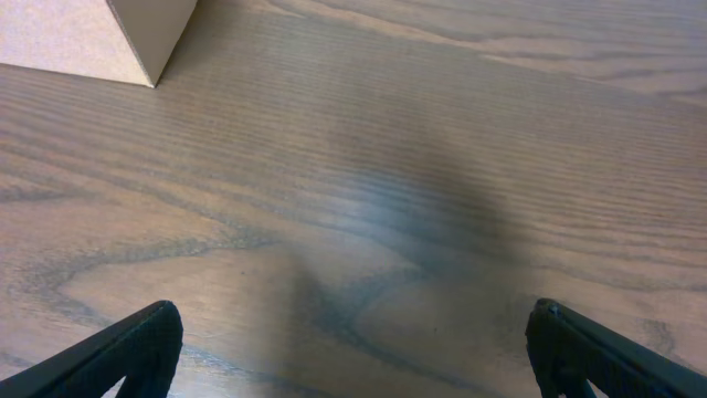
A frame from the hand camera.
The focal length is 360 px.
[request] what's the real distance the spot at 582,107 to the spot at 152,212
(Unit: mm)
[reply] 293 mm
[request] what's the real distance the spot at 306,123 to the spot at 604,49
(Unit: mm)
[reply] 260 mm
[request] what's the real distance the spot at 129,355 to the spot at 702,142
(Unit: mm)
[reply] 359 mm
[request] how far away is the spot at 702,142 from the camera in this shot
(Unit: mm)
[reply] 257 mm
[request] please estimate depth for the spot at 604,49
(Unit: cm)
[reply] 29.5 cm
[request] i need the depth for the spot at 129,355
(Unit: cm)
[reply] 7.8 cm
